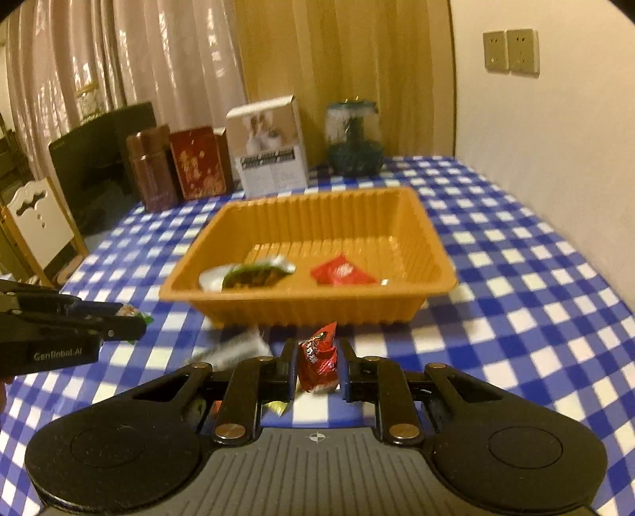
is the point at (261,468) more distant from the lens than the point at (392,35)
Answer: no
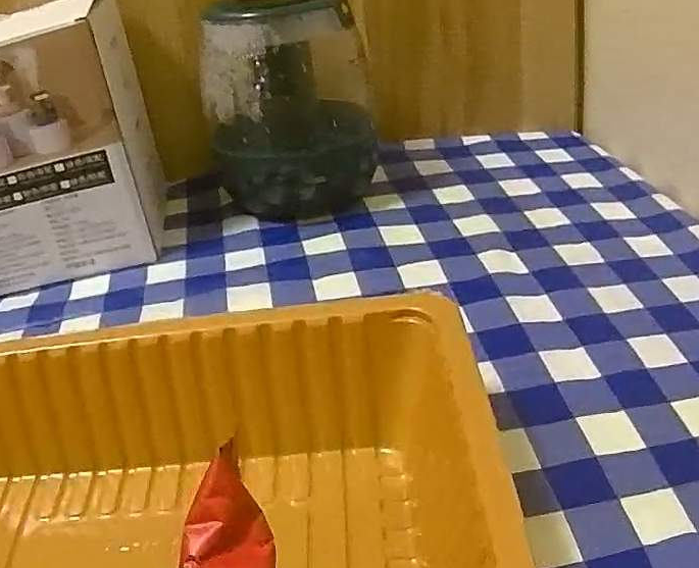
is the point at (195,125) more distant from the lens than the point at (637,383)
Answer: yes
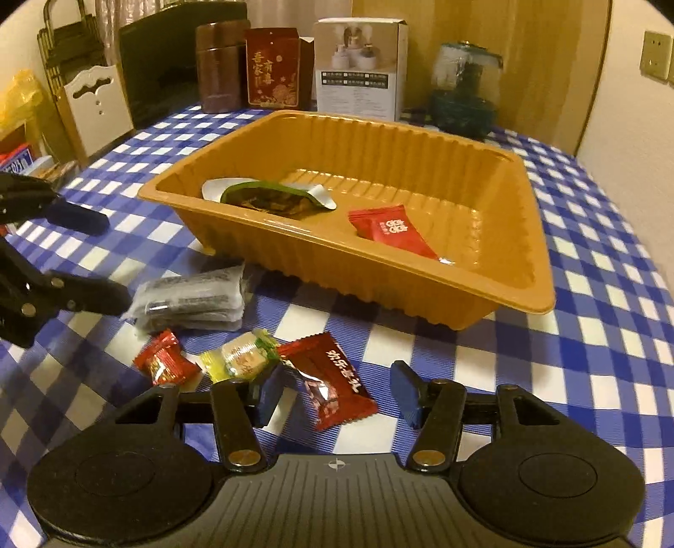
is the point at (389,449) more distant from the lens than the point at (325,183)
Answer: no
